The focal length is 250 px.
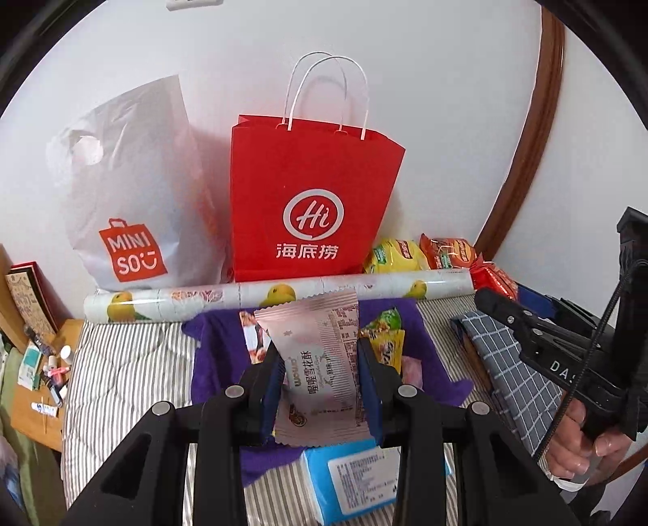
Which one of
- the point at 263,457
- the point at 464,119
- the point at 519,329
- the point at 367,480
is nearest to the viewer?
the point at 519,329

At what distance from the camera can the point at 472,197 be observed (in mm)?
541

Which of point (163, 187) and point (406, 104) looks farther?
point (406, 104)

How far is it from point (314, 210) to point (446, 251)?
15.19 inches

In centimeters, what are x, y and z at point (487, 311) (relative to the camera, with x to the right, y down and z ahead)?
(12.3, 2.2, 15.2)

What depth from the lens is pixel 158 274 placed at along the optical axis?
11.56 inches

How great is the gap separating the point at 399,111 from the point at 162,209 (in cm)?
41.3

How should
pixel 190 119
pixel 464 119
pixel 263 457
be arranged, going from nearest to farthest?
pixel 263 457, pixel 190 119, pixel 464 119

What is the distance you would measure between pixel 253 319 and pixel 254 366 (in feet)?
0.668

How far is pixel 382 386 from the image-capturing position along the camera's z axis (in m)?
0.082

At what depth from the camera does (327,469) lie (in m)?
0.189

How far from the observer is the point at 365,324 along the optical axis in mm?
395

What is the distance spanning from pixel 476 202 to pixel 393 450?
2.060ft

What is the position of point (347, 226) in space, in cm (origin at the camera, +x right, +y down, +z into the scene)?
(4.1, -8.0, 36.1)

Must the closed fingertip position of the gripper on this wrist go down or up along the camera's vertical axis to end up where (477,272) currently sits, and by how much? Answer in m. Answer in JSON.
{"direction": "up", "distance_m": 0.041}

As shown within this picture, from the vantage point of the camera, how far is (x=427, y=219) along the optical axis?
55.6 centimetres

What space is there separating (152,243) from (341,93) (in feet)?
1.188

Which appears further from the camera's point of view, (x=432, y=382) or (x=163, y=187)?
(x=432, y=382)

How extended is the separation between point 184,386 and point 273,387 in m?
0.265

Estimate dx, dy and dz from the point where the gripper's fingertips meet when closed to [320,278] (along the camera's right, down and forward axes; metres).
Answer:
(0.001, -0.037, 0.247)

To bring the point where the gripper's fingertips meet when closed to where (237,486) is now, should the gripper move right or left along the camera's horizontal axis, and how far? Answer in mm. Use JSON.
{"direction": "left", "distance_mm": 20}

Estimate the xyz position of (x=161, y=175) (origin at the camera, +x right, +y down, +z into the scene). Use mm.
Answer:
(-171, -114, 212)

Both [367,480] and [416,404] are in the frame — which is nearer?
[416,404]

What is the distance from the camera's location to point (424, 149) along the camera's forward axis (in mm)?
423

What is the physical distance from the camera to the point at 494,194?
0.548 metres

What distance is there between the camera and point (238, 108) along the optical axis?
29.9cm

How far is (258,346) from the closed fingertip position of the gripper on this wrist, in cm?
16.5
